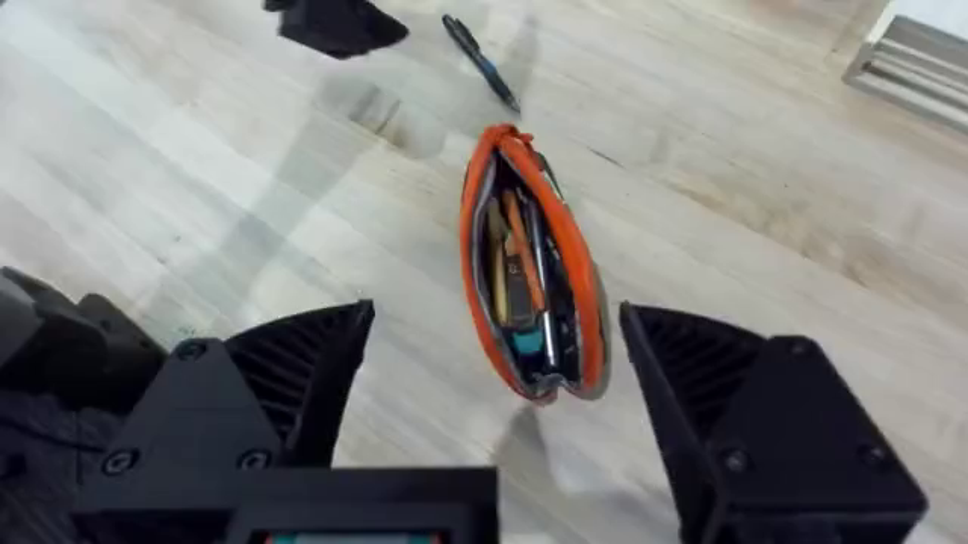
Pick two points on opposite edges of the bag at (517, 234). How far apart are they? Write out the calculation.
True span ≈ 20.6 cm
Edges: (487, 128), (560, 384)
Span in the image = √((560 - 487)² + (384 - 128)²) = 266 px
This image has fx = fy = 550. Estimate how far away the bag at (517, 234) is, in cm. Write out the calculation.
Depth = focal length · true span / span in the image = 550 · 20.6 / 266 = 42.6 cm
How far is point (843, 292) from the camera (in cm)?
43.7
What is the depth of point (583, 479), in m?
0.43
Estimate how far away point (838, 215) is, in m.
0.46
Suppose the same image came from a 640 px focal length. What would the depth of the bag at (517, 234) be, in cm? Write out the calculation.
Depth = focal length · true span / span in the image = 640 · 20.6 / 266 = 49.6 cm
